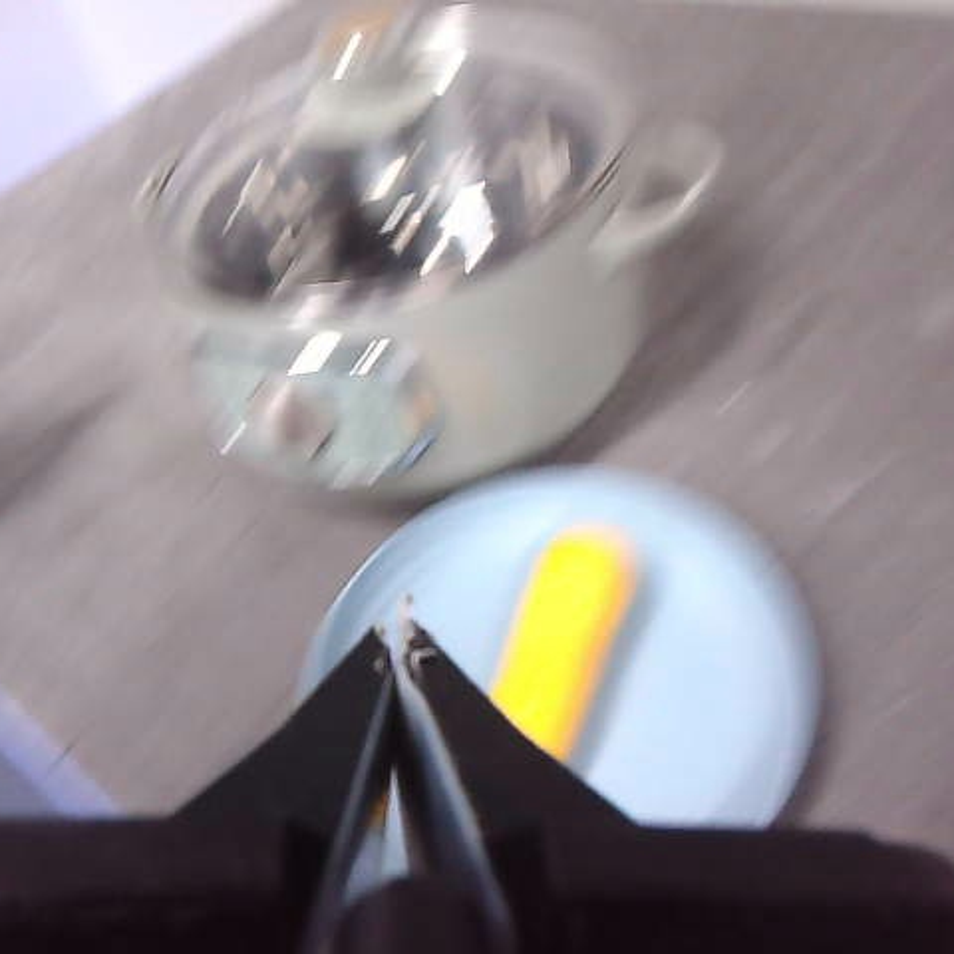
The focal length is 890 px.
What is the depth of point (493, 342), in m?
0.386
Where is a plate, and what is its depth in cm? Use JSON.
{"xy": [696, 734], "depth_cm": 35.0}
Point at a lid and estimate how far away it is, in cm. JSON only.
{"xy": [344, 209], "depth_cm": 53.4}
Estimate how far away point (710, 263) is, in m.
0.542
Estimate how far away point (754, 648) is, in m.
0.364
